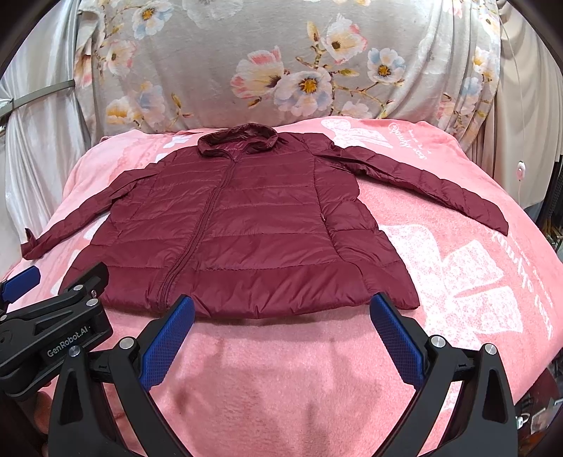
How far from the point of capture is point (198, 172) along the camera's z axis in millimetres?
459

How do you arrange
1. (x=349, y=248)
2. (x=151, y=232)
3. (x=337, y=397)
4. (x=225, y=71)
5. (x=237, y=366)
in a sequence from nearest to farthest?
(x=337, y=397), (x=237, y=366), (x=349, y=248), (x=151, y=232), (x=225, y=71)

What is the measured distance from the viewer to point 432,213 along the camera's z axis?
1.090ft

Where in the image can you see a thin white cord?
(520,169)

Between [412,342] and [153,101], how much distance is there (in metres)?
0.93

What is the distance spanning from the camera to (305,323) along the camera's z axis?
0.676ft

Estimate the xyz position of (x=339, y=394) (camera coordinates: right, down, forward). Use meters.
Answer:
(0.050, 0.139, 0.150)

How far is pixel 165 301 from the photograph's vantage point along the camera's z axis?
0.607 feet

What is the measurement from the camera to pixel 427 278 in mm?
236

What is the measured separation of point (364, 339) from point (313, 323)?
2.12 inches

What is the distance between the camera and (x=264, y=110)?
68.6 cm

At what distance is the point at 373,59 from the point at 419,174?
0.50 m

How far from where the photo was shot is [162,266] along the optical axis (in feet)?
0.75

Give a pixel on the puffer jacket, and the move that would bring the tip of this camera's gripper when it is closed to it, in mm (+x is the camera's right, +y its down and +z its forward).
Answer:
(253, 225), offset (-40, -51, 161)

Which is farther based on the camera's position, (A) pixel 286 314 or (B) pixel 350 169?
(B) pixel 350 169

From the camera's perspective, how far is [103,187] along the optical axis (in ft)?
1.64

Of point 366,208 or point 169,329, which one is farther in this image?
point 366,208

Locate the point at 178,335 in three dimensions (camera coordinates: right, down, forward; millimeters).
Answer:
(-50, 47, 88)

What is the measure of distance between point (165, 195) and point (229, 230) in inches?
8.19
